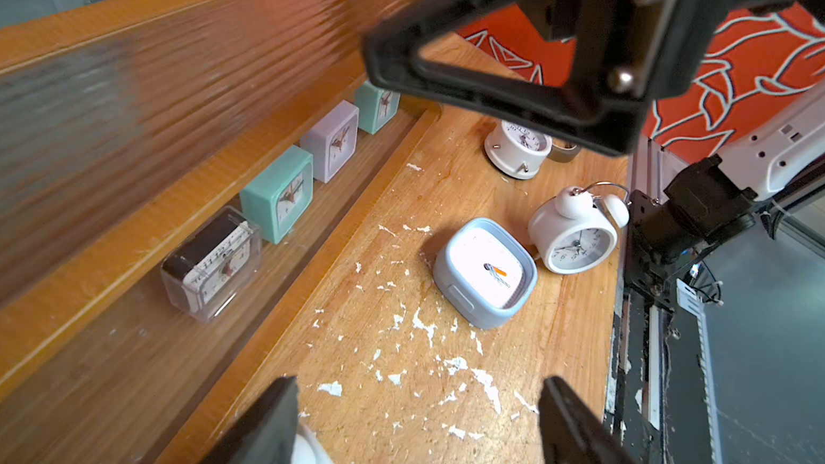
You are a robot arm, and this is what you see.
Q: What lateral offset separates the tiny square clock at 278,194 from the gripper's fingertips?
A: 10.5 cm left.
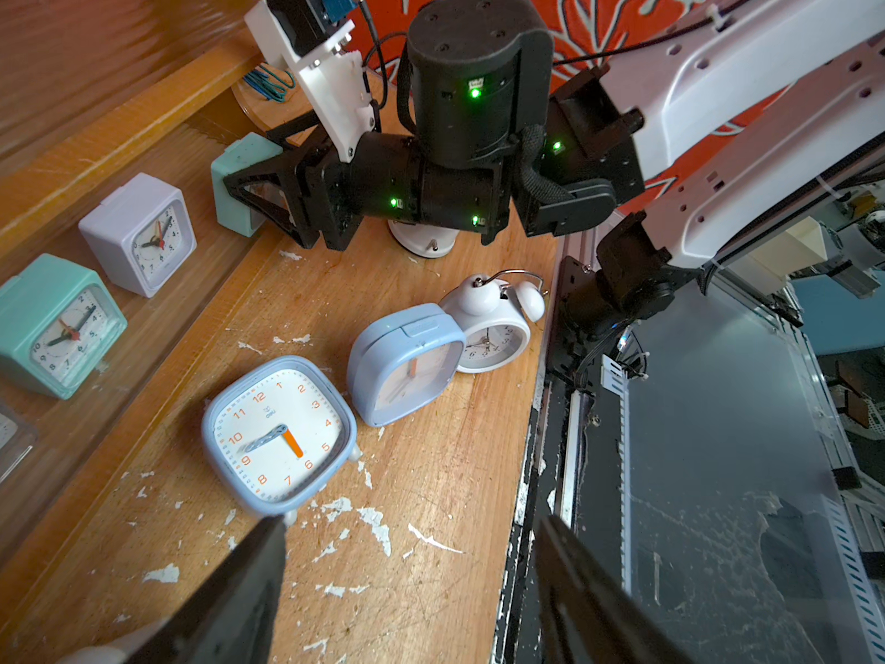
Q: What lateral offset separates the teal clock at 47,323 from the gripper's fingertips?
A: 19.4 cm left.
